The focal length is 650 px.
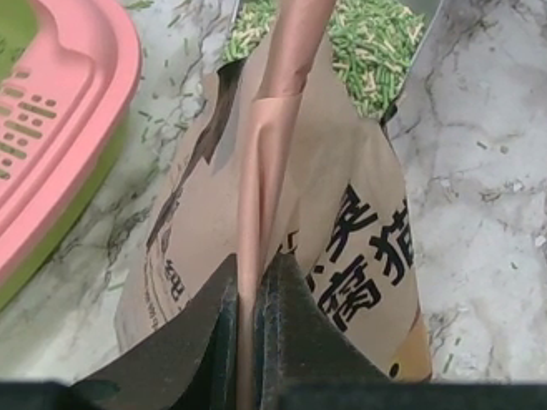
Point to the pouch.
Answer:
(333, 238)

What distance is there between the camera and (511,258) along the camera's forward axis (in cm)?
39.4

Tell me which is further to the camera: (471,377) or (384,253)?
(471,377)

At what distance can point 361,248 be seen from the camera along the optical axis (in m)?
0.219

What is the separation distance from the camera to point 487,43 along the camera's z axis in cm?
45.9

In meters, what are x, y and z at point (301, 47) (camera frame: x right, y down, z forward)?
(0.006, -0.031, 0.126)

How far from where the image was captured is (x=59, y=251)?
41.1 centimetres

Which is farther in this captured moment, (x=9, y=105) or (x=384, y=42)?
(x=9, y=105)

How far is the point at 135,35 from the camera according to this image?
1.228 feet

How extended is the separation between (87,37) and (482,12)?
0.937 ft

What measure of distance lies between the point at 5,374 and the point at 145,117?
184 millimetres

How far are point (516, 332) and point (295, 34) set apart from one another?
0.306m

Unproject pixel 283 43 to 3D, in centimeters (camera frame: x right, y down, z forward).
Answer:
(0.2, -3.1, 12.6)

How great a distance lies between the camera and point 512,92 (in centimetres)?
44.2

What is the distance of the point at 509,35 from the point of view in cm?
46.1

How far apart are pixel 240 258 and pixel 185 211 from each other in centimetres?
5.5

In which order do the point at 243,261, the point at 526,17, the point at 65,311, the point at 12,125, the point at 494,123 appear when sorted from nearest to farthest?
the point at 243,261 → the point at 12,125 → the point at 65,311 → the point at 494,123 → the point at 526,17

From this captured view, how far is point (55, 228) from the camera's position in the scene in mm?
380
